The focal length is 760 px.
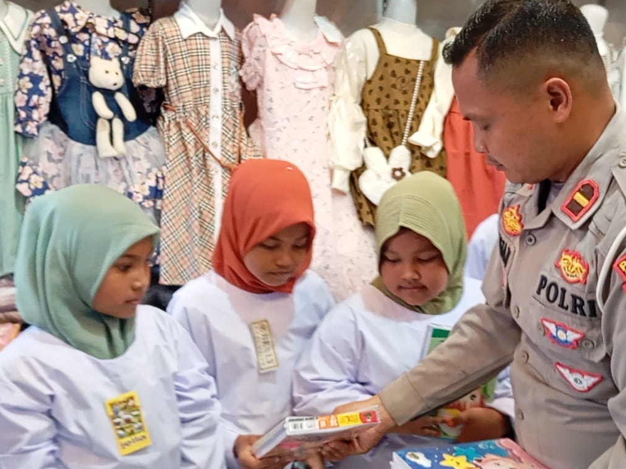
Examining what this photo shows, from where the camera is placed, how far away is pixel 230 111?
2800 millimetres

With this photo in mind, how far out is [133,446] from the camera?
67.6 inches

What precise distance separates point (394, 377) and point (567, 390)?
27.8 inches

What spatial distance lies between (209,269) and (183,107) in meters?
0.58

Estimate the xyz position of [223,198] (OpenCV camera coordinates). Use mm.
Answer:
(-319, -131, 2787)

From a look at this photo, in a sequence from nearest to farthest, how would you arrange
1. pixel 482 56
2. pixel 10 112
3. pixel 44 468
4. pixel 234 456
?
pixel 482 56, pixel 44 468, pixel 234 456, pixel 10 112

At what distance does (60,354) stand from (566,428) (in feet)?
3.46

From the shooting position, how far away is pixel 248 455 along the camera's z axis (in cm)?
188

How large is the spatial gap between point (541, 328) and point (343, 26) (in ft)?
7.75

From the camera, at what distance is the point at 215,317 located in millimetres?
1992

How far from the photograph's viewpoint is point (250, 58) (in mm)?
2822

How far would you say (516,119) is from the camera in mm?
1116

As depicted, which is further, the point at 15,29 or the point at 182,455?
the point at 15,29

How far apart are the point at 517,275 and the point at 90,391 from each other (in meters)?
0.95

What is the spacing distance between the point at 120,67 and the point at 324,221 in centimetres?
88

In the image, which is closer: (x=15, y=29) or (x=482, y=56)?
(x=482, y=56)

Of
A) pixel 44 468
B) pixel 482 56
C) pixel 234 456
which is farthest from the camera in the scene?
pixel 234 456

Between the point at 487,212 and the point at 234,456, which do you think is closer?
the point at 234,456

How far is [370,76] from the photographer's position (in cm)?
291

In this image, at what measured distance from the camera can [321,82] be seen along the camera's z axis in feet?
9.38

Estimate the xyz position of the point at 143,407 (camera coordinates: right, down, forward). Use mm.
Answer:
(-378, 388, 1740)

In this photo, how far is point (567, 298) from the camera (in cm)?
114

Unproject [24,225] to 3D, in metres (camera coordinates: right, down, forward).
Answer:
(-0.66, -0.02, 1.80)
